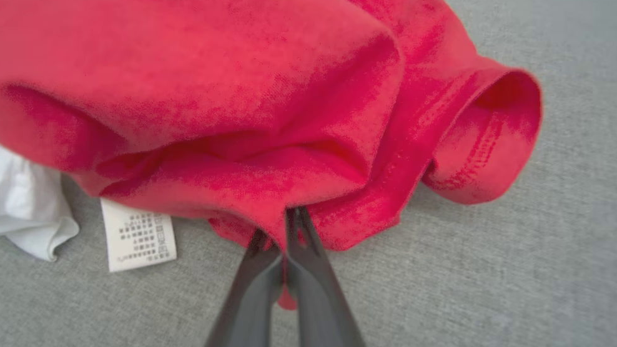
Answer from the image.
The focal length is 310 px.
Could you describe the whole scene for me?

A crumpled red piece of clothing fills the upper part of the view, with a dark two-fingered gripper holding a bit of it from below. A white tag with printed text pokes out from under the cloth, and some white material sits at the left edge. Everything rests on a grey, fabric-like surface.

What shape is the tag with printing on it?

Roughly rectangular

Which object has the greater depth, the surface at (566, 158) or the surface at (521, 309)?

surface at (566, 158)

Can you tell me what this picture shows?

A dark gripper is pinching a piece of red fabric that lies crumpled on a grey surface.

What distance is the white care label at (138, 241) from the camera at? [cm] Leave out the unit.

12

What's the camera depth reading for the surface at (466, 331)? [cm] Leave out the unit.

11

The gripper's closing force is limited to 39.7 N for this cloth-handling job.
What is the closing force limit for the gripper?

39.7 N

